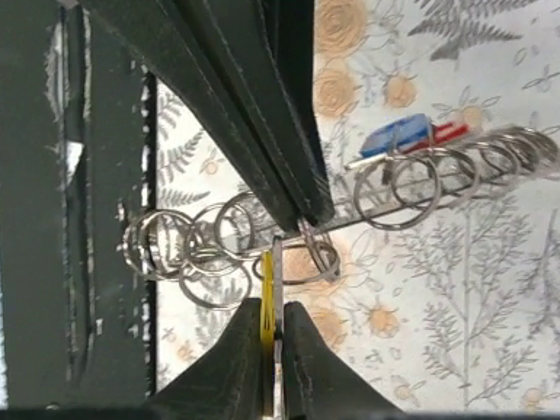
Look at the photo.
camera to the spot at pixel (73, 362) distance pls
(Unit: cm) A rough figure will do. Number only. 41
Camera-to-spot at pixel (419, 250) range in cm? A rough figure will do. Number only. 34
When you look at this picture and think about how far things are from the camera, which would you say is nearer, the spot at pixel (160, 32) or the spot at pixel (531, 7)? spot at pixel (160, 32)
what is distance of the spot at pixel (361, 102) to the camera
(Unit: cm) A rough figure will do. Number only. 34
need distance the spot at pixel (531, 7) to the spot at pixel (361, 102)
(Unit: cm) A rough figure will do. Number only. 10
